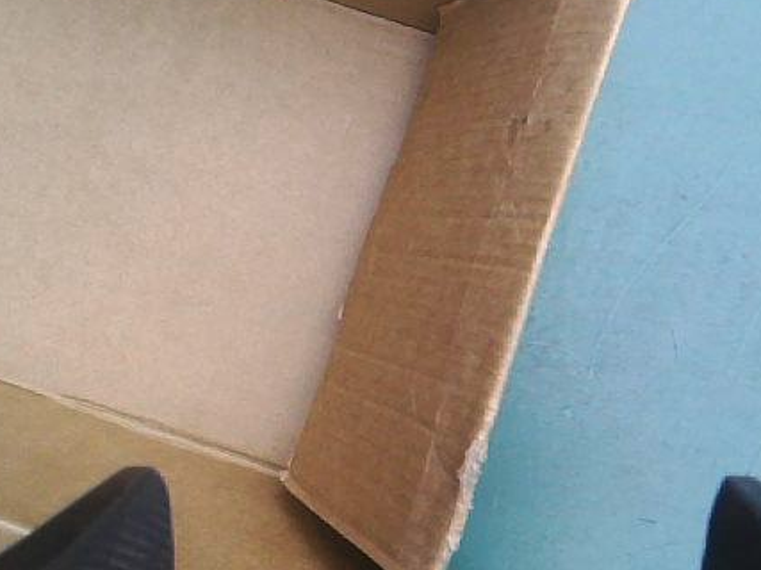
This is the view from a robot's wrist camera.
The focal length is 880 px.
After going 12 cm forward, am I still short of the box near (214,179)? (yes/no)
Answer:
Yes
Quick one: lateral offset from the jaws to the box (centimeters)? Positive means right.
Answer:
-8.3
